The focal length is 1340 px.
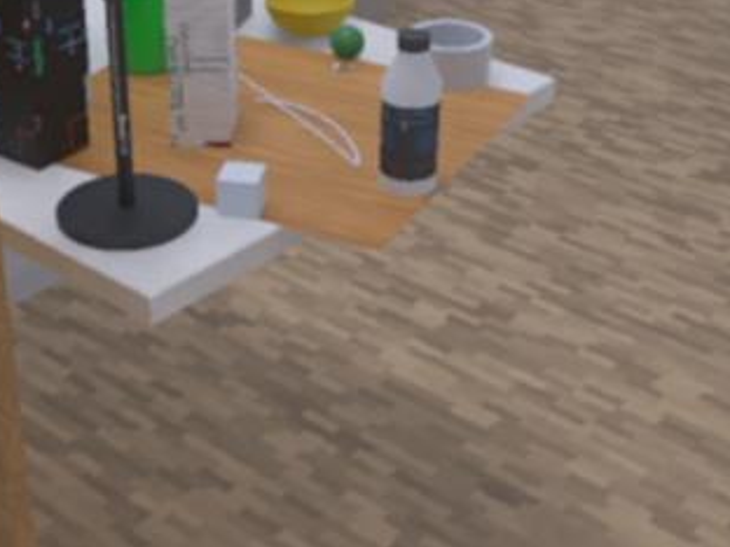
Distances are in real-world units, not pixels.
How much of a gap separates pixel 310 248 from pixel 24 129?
46.34 inches

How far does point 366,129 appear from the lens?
4.397 ft

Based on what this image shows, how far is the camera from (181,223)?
1.139 m

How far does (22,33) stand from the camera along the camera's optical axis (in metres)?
1.171

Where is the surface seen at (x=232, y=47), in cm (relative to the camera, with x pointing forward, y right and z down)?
(129.1, -12.9, -22.1)

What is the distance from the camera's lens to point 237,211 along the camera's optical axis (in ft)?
3.846

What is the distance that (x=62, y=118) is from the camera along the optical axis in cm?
124.4

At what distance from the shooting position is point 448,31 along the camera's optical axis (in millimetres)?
1477

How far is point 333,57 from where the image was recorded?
150.4 cm

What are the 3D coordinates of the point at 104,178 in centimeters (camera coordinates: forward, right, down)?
(120.4, -23.8, -8.6)

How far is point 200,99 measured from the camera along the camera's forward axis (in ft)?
4.170

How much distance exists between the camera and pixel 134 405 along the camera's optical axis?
1973mm

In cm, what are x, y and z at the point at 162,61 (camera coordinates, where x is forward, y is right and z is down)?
(143.8, -22.1, -23.1)
